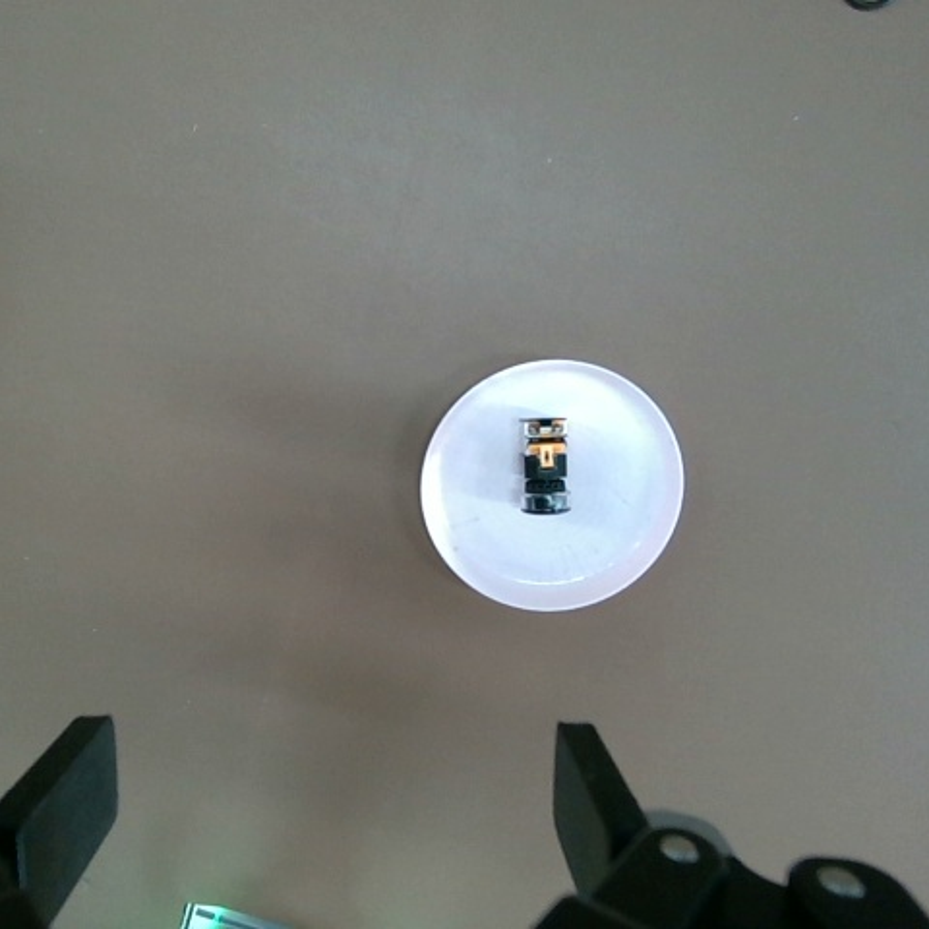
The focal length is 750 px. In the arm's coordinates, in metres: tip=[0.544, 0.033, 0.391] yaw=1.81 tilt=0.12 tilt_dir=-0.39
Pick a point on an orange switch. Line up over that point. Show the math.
Orange switch: at (546, 467)
Spot straight below the gripper: (409, 436)
Error right in the picture ≈ 0.095 m
Error up in the picture ≈ -0.016 m
Picture right, in the arm's axes = (cos(yaw), sin(yaw)) = (cos(1.81), sin(1.81)) = (-0.237, 0.972)
Picture up, in the arm's axes = (-sin(yaw), cos(yaw)) = (-0.972, -0.237)
Move = error right × picture right + error up × picture up = 0.095 × (-0.237, 0.972) + (-0.016) × (-0.972, -0.237) = (-0.007, 0.096) m
New position = tip + move = (0.544, 0.033) + (-0.007, 0.096) = (0.537, 0.129) m
Length of the move = √((-0.007)² + 0.096²) = 0.096 m
Lined up before moving (within 0.02 m)? 0.096 ≥ 0.02, so no
